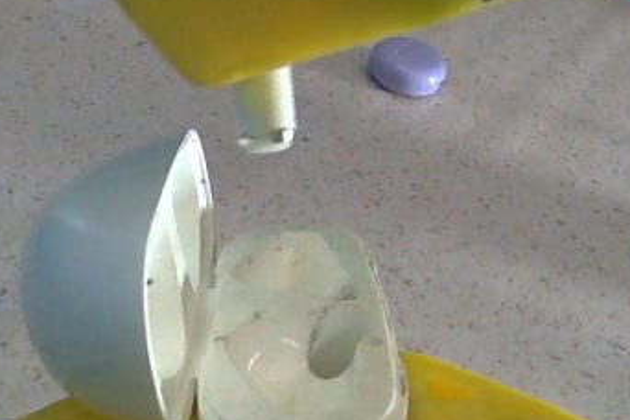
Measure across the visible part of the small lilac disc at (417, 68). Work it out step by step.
Physical span ≈ 4.8 cm
Endpoints: (369, 57), (444, 75)
Span in the image = √((444 − 369)² + (75 − 57)²) = 77 px
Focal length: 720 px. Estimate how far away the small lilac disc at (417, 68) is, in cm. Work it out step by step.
Depth = focal length × physical span / span in the image = 720 × 4.8 / 77 = 44.9 cm
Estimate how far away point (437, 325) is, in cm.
31.4
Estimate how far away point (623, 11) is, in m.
0.612
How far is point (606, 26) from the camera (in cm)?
58.4
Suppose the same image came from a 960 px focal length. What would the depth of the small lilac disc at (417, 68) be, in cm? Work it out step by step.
Depth = focal length × physical span / span in the image = 960 × 4.8 / 77 = 59.8 cm
